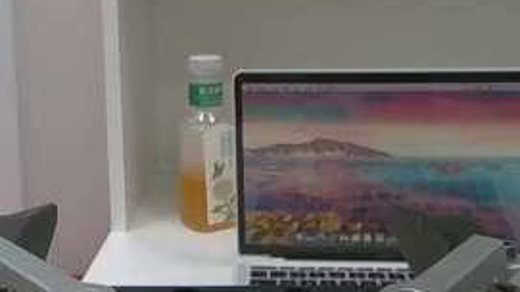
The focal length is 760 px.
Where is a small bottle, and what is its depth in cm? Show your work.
Pixel: (208, 141)
Edges: (206, 56), (206, 231)
Size in the image = 231 - 56 = 175 px
Physical size ~ 20.3 cm
Distance = focal length * physical size / size in the image = 760 * 20.3 / 175 = 88.2 cm
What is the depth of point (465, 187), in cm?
72.8
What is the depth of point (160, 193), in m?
1.027
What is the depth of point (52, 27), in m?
1.128
